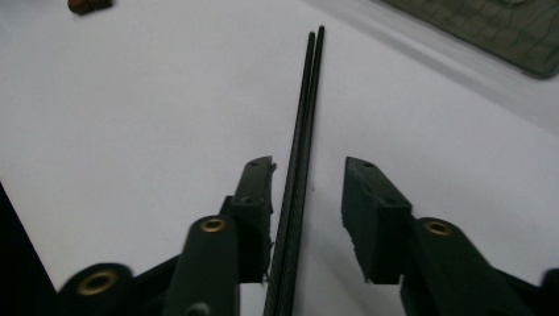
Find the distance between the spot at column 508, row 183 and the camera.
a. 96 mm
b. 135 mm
b.
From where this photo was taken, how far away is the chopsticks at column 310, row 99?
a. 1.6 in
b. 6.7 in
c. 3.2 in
b.
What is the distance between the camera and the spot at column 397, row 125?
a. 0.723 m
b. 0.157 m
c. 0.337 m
b.
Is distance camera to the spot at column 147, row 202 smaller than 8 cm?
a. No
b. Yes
a.
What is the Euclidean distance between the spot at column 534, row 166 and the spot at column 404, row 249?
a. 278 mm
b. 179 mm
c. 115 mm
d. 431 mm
c.
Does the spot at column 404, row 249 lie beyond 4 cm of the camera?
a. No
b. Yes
b.
